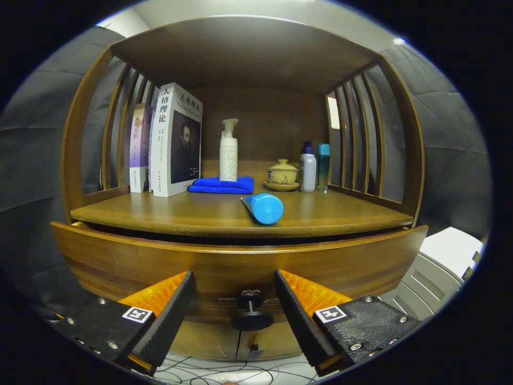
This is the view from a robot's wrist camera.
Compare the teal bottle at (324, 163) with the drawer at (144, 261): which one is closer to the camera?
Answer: the drawer
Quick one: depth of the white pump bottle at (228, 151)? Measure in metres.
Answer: 0.394 metres
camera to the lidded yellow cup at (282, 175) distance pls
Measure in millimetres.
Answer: 386 millimetres
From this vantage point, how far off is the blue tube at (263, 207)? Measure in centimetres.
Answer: 17.5 centimetres
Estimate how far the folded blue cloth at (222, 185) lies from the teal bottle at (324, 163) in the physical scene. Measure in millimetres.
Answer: 269 millimetres
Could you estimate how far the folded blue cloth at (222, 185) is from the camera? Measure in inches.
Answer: 14.4 inches
